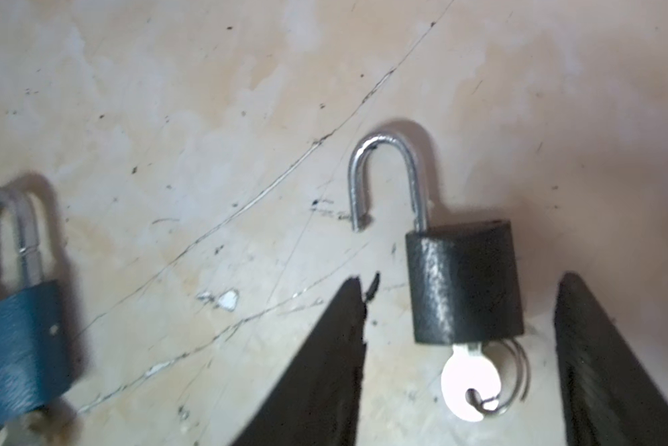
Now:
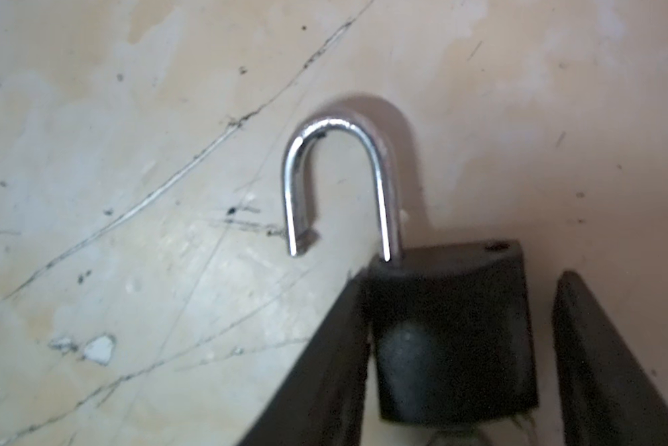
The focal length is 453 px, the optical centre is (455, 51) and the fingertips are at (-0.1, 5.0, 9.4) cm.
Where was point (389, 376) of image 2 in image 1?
[420, 311]
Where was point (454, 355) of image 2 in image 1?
[463, 295]
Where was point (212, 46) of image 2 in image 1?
[302, 90]
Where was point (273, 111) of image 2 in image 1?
[342, 133]
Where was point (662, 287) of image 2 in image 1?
[618, 255]
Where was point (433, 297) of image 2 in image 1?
[448, 255]
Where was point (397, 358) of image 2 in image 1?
[425, 298]
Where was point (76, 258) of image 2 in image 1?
[213, 236]
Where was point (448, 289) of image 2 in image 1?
[458, 248]
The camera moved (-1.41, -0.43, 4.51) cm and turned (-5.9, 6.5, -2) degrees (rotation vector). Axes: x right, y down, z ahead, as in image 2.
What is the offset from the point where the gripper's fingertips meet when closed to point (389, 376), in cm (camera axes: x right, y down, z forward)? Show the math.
Match in image 1: (420, 311)
Lens distortion: small
Without the rotation = (420, 311) rotated by (5.9, -6.5, 2) degrees = (363, 254)
Shift in y = 254 - 376 = -122 px
Pixels from centre = 254 - 51 = 203 px
Depth = (focal length · move down - pixels from centre · move ahead) / shift = (453 · (-0.43) - 203 · 4.51) / (-122) = (-194.79 - 915.53) / (-122) = -1110.32 / (-122) = 9.1 cm
Right of the camera ≈ -1.3 cm
Down from the camera ≈ 6.1 cm
From the fingertips = (right, down, depth) - fingertips = (-1.3, 6.1, 9.1) - (-0.1, 5.0, 9.4) = (-1.2, 1.1, -0.3) cm
Would the fingertips close on that exact spot? yes
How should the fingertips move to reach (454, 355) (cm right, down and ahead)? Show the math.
Match in image 1: (463, 295)
Lens distortion: small
Without the rotation = (463, 295) rotated by (5.9, -6.5, 2) degrees = (405, 238)
Shift in y = 238 - 355 = -117 px
Pixels from centre = 238 - 51 = 187 px
Depth = (focal length · move down - pixels from centre · move ahead) / shift = (453 · (-0.43) - 187 · 4.51) / (-117) = (-194.79 - 843.37) / (-117) = -1038.16 / (-117) = 8.9 cm
Right of the camera ≈ 0.0 cm
Down from the camera ≈ 5.6 cm
From the fingertips = (right, down, depth) - fingertips = (0.0, 5.6, 8.9) - (-0.1, 5.0, 9.4) = (0.1, 0.6, -0.5) cm
Would the fingertips close on that exact spot? yes
